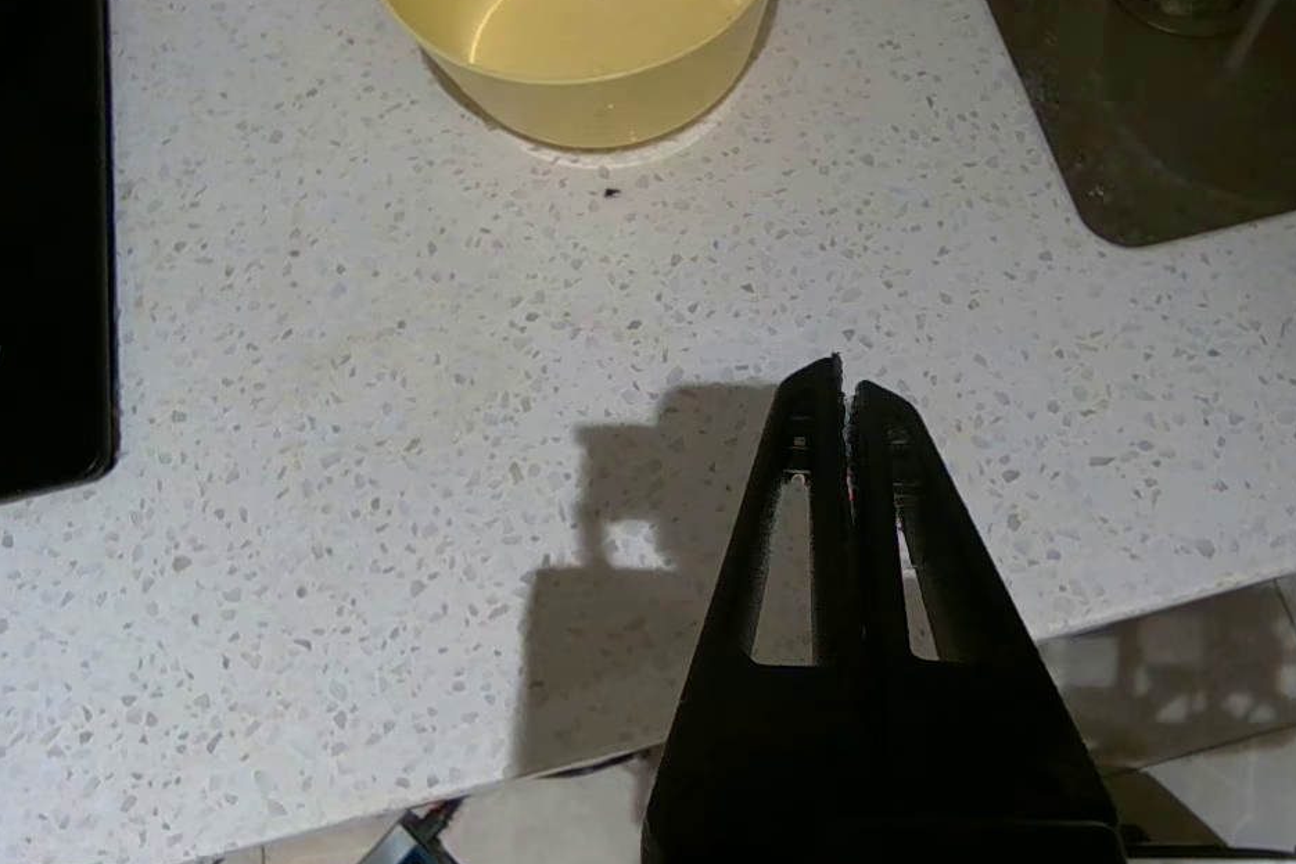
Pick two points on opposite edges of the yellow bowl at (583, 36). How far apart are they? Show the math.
Real size ≈ 10.2 cm
Edge pixels: (413, 36), (756, 36)
Size in pixels = 756 − 413 = 343 px
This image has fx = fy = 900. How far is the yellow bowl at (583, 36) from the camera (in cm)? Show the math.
Distance from the camera = focal length × real size / size in pixels = 900 × 10.2 / 343 = 26.8 cm
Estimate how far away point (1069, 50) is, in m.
0.29
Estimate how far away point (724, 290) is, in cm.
26.5
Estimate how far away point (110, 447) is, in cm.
25.3
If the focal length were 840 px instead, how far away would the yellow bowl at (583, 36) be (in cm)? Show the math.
Distance from the camera = focal length × real size / size in pixels = 840 × 10.2 / 343 = 25.0 cm
